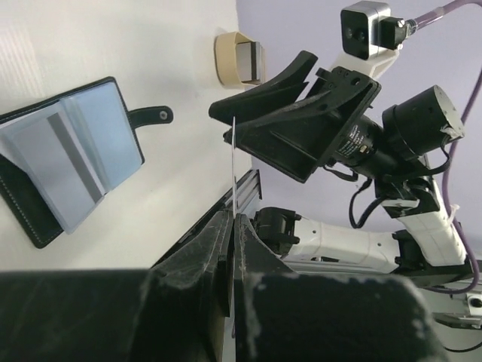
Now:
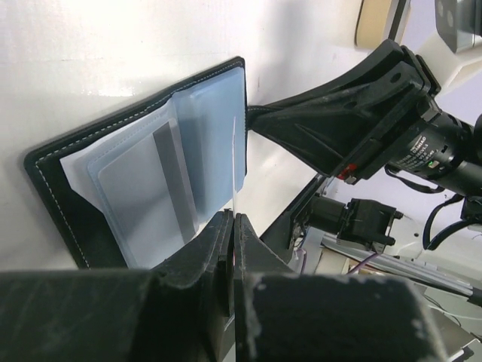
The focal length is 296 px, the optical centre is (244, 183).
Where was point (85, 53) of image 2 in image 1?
out of view
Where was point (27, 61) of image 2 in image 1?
out of view
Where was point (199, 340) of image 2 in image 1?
on the gripper
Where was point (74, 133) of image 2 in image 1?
out of view
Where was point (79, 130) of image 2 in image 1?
out of view
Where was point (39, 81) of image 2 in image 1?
out of view
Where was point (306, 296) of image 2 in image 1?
on the gripper
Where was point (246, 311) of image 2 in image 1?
on the gripper
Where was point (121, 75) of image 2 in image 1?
out of view
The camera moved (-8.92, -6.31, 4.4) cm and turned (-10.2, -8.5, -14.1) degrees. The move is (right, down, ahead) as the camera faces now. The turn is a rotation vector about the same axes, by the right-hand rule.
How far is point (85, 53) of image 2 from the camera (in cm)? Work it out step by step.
In image 1: out of view, so can't triangulate
Estimated depth ~ 11.7 cm
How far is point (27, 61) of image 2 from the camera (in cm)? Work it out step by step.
In image 1: out of view, so can't triangulate
Estimated depth ~ 10.1 cm
